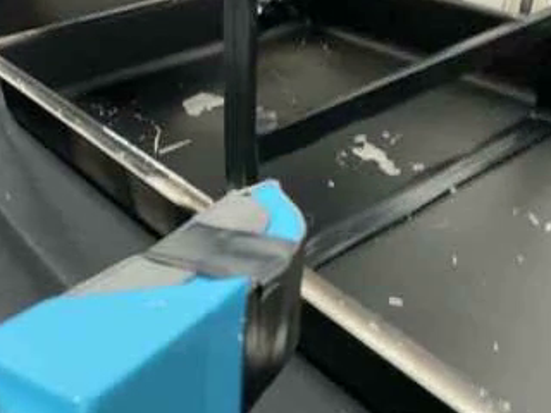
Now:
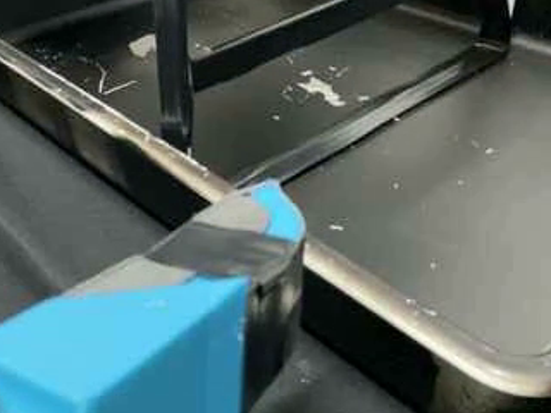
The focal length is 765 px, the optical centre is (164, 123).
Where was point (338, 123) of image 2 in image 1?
[393, 192]
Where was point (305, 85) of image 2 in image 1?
[359, 151]
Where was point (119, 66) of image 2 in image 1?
[173, 124]
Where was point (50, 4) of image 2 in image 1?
[107, 60]
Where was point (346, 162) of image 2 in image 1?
[403, 234]
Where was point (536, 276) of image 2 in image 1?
out of view
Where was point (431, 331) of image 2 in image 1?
out of view
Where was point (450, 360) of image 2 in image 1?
out of view
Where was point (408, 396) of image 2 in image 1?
out of view
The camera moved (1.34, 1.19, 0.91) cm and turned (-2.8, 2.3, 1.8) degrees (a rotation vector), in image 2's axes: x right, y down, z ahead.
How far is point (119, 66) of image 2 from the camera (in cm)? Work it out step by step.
Match in image 1: (173, 124)
Lens distortion: small
With the camera's turn undone = (173, 124) rotated by (2.8, -2.3, -1.8) degrees = (142, 87)
Parallax in x = 142 - 119 = 23 px
Pixels from centre = 142 - 164 = -22 px
Depth = (focal length · move right - pixels from centre · move ahead) / parallax = (765 · 1.34 - (-22) · 0.91) / 23 = (1025.1 - (-20.02)) / 23 = 1045.12 / 23 = 45.4 cm
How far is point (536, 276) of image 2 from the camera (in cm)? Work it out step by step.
Match in image 1: out of view, so can't triangulate
Depth by eye ≈ 28.0 cm
